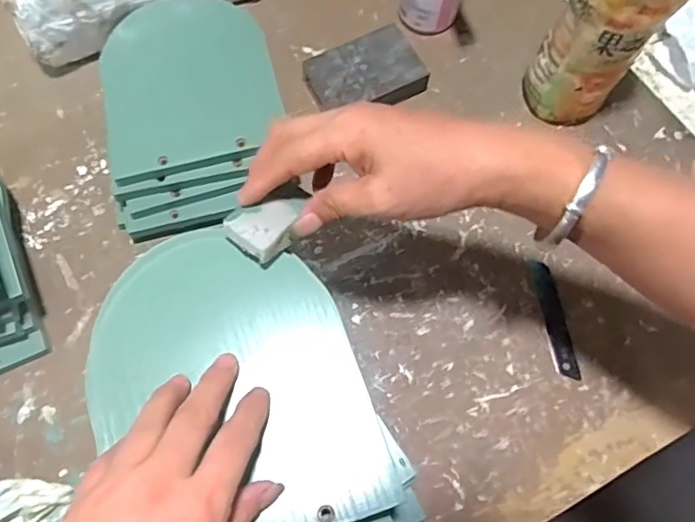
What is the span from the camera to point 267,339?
327 mm

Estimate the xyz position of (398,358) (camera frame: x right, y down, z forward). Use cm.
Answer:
(3.9, 7.8, 45.7)

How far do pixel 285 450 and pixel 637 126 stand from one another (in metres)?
0.459

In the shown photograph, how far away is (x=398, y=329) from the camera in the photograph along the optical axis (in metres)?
0.467

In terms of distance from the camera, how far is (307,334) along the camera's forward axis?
32.7 centimetres

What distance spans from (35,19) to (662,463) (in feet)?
4.546

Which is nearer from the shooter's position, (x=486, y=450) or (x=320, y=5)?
(x=486, y=450)

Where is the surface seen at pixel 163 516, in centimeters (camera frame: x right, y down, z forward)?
(-7.6, 10.5, 22.5)

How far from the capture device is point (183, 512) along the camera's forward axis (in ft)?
0.751

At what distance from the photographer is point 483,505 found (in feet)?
1.378

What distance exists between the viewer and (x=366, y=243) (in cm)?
49.4

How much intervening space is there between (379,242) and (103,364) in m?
0.260

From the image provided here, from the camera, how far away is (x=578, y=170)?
0.965ft

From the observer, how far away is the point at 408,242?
0.498 m

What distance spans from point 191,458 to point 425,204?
0.565 ft

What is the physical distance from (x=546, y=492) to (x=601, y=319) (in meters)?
0.147

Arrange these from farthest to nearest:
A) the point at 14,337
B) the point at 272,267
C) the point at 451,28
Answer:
the point at 451,28
the point at 14,337
the point at 272,267

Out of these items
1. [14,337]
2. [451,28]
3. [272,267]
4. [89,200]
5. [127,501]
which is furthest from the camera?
[451,28]

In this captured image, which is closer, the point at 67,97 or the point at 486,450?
the point at 486,450

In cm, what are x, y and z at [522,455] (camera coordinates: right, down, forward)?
(13.0, 14.7, 43.8)

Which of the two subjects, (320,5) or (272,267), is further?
(320,5)

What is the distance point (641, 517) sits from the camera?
1312 mm

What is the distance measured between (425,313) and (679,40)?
1.252 ft
